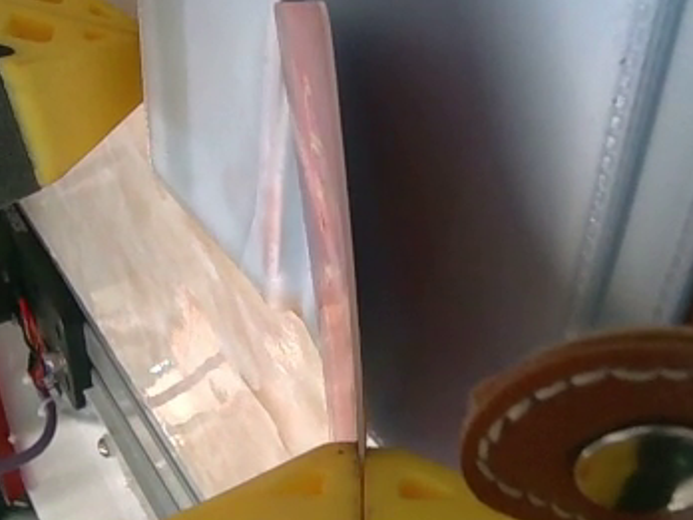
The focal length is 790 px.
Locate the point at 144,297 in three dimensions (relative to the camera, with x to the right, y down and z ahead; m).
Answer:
(-0.070, 0.013, 0.275)

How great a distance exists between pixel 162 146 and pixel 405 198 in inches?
3.46

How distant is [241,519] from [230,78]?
8.2cm

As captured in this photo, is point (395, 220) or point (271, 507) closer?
point (271, 507)

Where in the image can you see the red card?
[319,204]

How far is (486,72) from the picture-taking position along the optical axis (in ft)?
0.272

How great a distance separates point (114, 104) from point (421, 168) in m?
0.114

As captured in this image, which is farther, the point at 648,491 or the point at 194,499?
the point at 194,499

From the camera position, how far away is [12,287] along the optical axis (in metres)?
0.436

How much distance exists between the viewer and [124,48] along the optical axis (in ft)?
0.597

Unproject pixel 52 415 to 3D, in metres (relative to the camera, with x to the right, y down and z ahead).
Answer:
(-0.180, 0.094, 0.493)

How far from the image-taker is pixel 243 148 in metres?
0.138

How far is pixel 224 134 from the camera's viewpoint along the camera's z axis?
14.4 cm

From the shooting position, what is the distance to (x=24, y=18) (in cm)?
17.4

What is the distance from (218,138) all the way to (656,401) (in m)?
0.104

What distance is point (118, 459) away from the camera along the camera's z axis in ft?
1.274

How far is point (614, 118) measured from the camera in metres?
0.070

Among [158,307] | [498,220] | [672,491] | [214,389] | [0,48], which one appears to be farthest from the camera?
[158,307]
